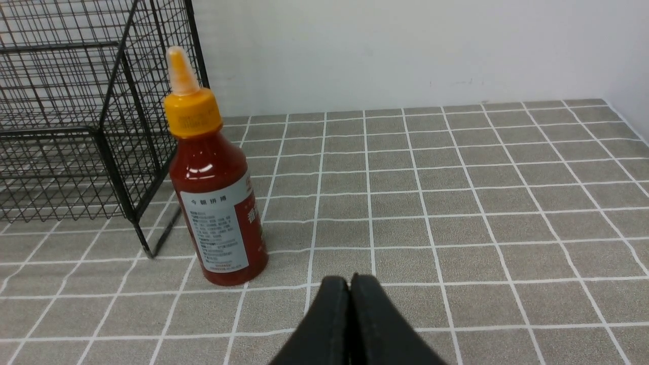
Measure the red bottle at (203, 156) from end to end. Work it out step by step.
True span ~ 17.4 cm
Endpoints: (168, 50), (245, 280)
Span in the image = sqrt((245 - 168)**2 + (280 - 50)**2) = 243 px
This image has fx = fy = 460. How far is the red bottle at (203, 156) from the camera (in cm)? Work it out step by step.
Depth = focal length * true span / span in the image = 460 * 17.4 / 243 = 32.9 cm
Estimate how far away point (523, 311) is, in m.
0.313
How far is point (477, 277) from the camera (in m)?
0.342
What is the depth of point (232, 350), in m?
0.305
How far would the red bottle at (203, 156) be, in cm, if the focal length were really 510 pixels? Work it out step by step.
Depth = focal length * true span / span in the image = 510 * 17.4 / 243 = 36.5 cm
